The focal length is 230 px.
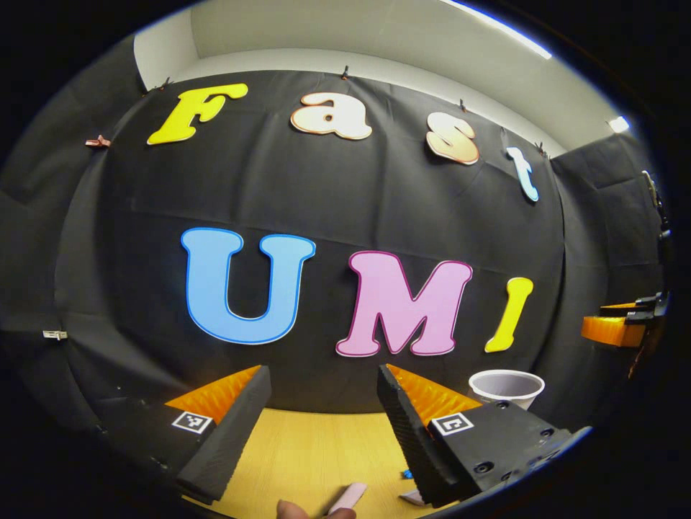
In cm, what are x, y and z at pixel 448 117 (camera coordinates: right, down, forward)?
(33.2, -49.1, 52.7)

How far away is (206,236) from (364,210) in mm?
351

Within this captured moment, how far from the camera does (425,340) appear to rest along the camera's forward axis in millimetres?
509

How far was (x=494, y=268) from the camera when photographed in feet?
1.688

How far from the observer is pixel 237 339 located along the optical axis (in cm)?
45.8

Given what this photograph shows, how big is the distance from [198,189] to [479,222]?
2.226 feet

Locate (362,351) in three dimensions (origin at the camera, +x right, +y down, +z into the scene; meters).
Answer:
(0.044, 0.241, 0.496)

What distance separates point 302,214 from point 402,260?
9.44 inches

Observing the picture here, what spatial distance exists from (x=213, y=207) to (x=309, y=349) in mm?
424

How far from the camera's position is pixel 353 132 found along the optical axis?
48.2 cm

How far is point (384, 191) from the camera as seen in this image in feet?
1.603

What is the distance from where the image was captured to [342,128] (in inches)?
18.87

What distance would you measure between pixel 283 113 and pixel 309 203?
303mm

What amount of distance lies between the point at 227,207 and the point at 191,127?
1.071 ft

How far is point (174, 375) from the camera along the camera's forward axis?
0.451 metres

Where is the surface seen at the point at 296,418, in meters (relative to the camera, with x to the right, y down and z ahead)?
(-0.132, 0.544, 0.527)

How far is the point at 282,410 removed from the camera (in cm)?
55.6

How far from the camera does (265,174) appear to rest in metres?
0.452
